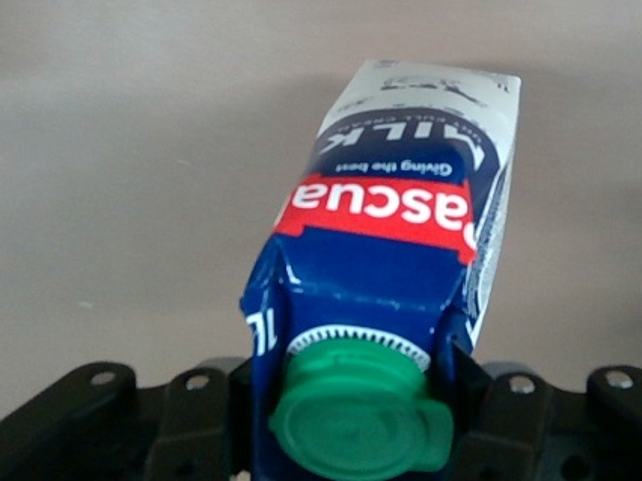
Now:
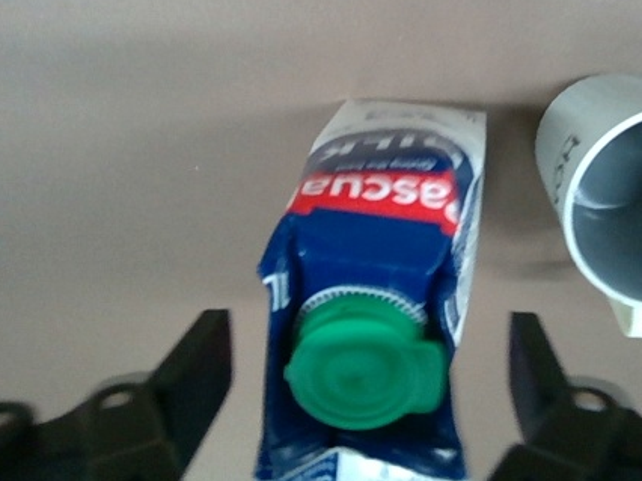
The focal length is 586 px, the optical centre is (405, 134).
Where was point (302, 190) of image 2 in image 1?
moved
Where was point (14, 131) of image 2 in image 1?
hidden
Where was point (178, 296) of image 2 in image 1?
hidden
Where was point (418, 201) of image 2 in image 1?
moved
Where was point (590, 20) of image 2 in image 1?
out of view
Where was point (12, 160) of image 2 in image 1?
hidden
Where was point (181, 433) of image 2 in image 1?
on the gripper
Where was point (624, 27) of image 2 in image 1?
out of view
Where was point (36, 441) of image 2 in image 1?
on the gripper
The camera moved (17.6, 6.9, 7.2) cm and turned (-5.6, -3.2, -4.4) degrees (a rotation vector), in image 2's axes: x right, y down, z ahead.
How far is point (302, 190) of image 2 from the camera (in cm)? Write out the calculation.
Match in image 1: it moved, so can't triangulate
Depth by eye ≈ 15.0 cm
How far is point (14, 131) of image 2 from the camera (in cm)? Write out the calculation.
Match in image 1: hidden, so can't triangulate
Depth by eye ≈ 32.8 cm
